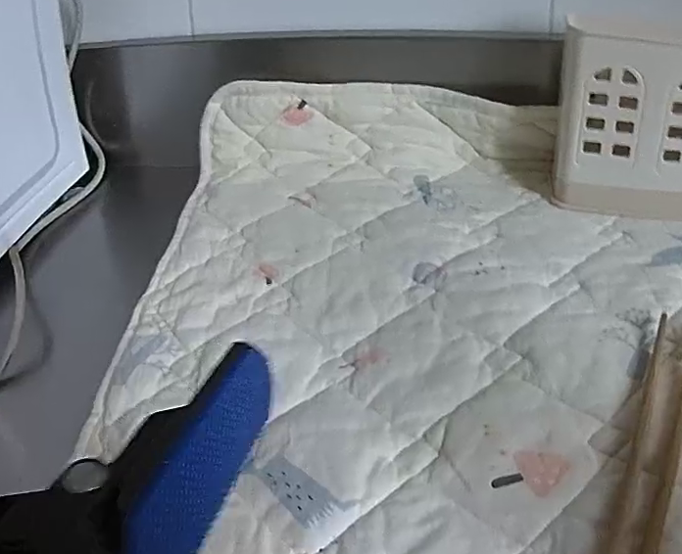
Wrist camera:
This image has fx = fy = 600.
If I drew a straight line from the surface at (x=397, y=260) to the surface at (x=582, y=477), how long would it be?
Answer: 0.198 meters.
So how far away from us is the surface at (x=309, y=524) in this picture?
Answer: 0.251 meters.
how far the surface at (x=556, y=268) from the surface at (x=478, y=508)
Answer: 0.192 meters.
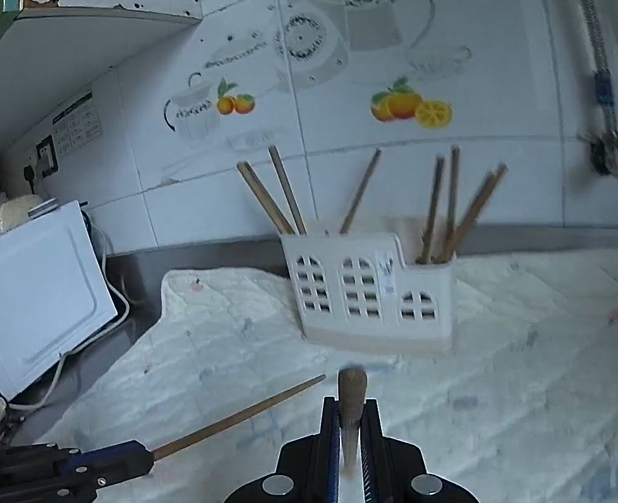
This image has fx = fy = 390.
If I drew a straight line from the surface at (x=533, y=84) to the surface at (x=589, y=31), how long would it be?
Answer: 0.110 meters.
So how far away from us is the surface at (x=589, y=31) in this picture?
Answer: 0.316 meters.
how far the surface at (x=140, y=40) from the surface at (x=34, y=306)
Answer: 0.459 meters.
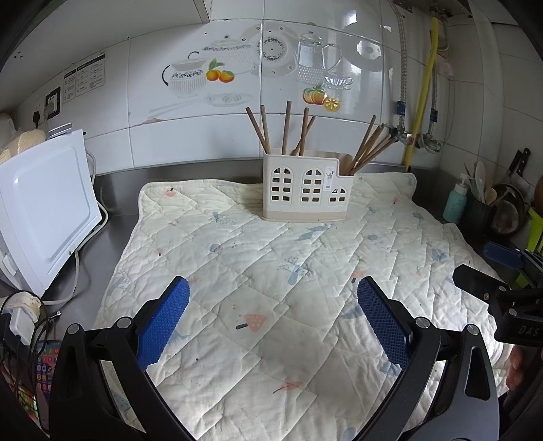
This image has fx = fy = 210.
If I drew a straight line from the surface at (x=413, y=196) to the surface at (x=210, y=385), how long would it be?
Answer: 0.736 meters.
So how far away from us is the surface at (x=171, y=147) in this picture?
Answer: 0.440 meters.
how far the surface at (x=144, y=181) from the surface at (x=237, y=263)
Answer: 0.341 meters.
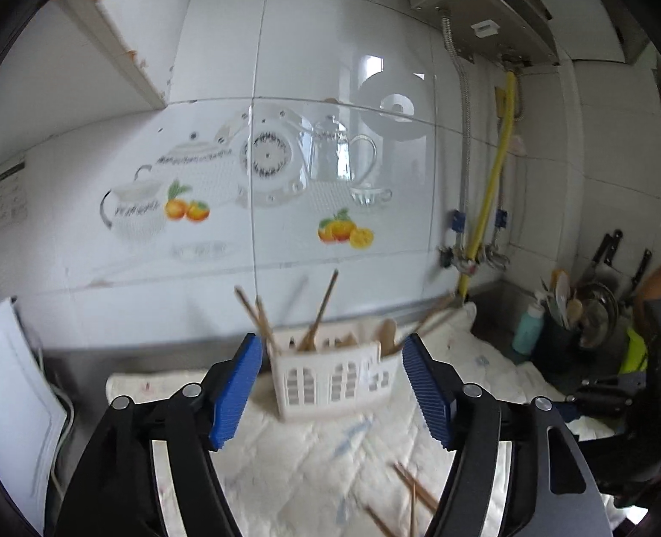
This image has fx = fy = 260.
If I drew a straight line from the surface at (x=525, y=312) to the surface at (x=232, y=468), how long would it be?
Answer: 0.677 meters.
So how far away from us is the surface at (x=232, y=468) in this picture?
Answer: 0.262 meters.
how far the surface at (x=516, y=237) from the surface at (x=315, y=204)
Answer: 0.573 meters.
